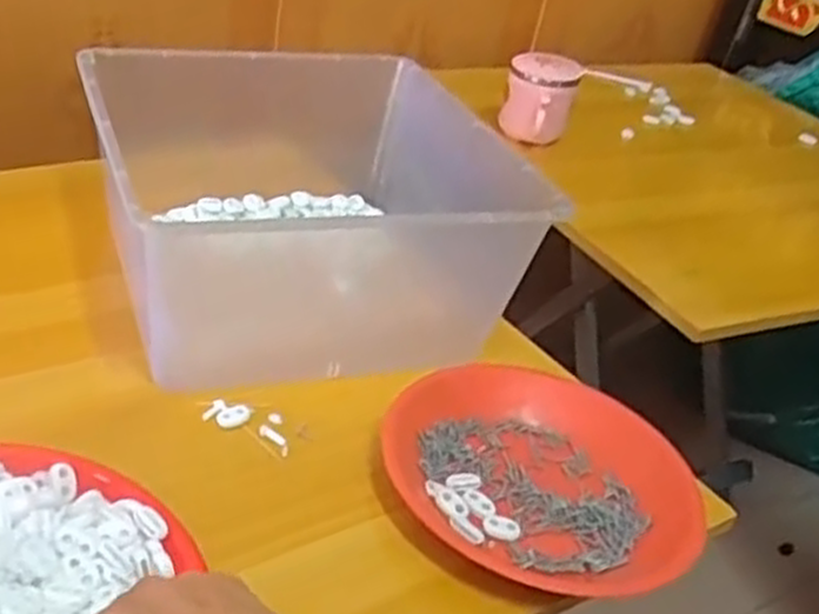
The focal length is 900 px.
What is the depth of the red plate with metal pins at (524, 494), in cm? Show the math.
Edges: (384, 418), (704, 548)
Physical size ≈ 22.4 cm
Size in pixels = √((704 - 384)² + (548 - 418)²) = 345 px
Distance = focal length × physical size / size in pixels = 900 × 22.4 / 345 = 58.4 cm
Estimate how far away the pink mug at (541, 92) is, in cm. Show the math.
Edges: (552, 53), (527, 143)
Physical size ≈ 10.7 cm
Size in pixels = √((552 - 527)² + (143 - 53)²) = 93 px
Distance = focal length × physical size / size in pixels = 900 × 10.7 / 93 = 103.5 cm
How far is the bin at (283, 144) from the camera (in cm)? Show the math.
Edges: (107, 203), (570, 203)
Physical size ≈ 35.8 cm
Size in pixels = 570 - 107 = 463 px
Distance = focal length × physical size / size in pixels = 900 × 35.8 / 463 = 69.6 cm
